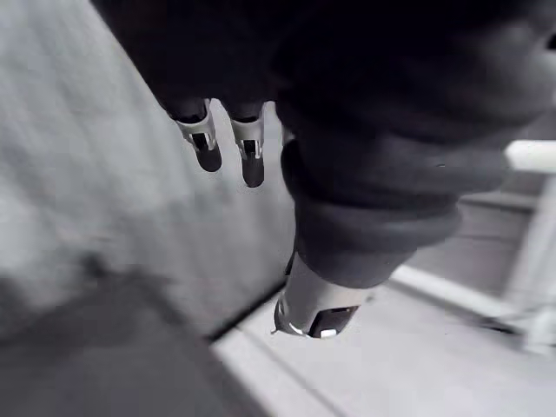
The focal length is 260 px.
Operator: how far the point at (285, 161) from the point at (228, 86)
Give it in centimetres.
Robot: 2.9 cm
Operator: distance camera the point at (296, 316)
Give it in centimetres.
Robot: 12.6 cm
Operator: Please compare the point at (234, 388) and the point at (285, 161) and say which is nearer to the camera.
Robot: the point at (285, 161)
Operator: Which has more distance from the camera: the point at (391, 180) or the point at (228, 86)?
Robot: the point at (228, 86)
